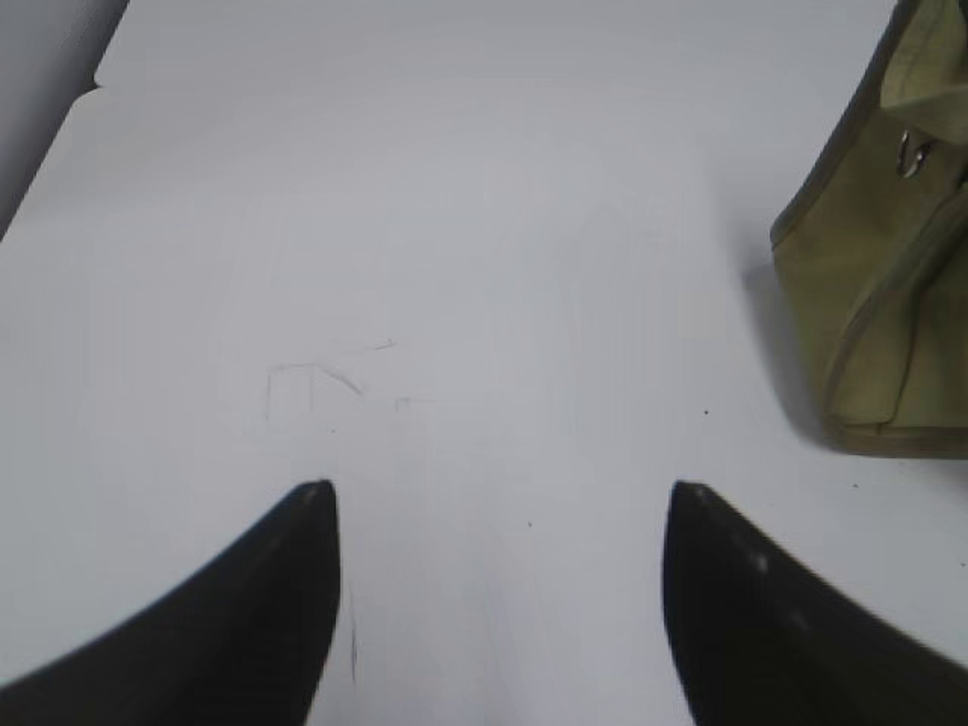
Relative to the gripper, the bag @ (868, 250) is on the right.
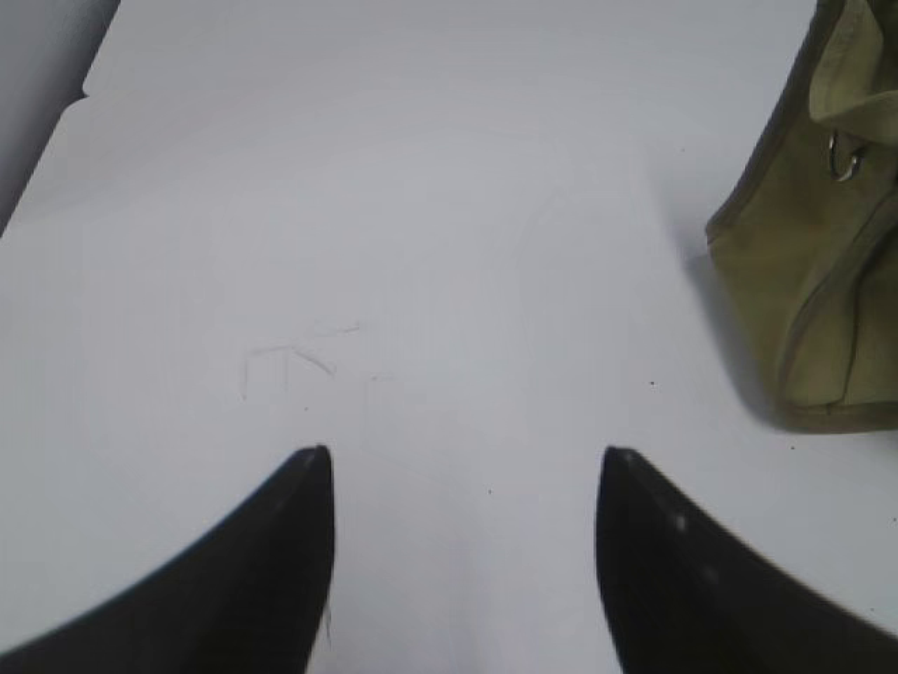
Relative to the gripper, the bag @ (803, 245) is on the right.
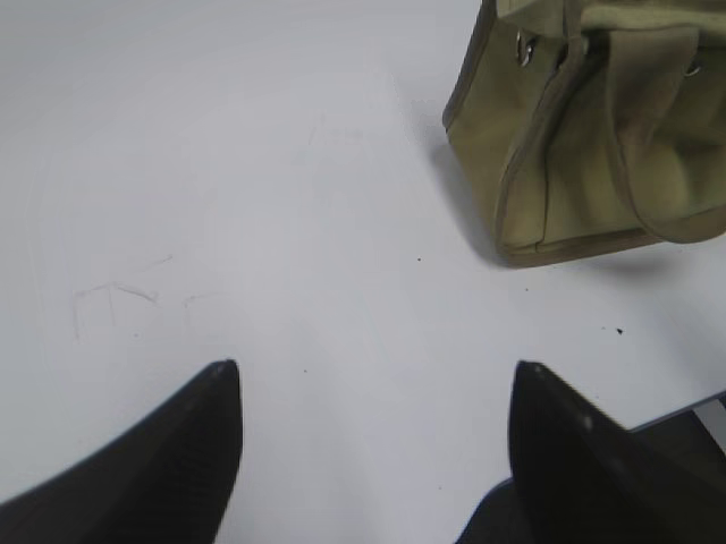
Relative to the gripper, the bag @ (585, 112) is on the right.
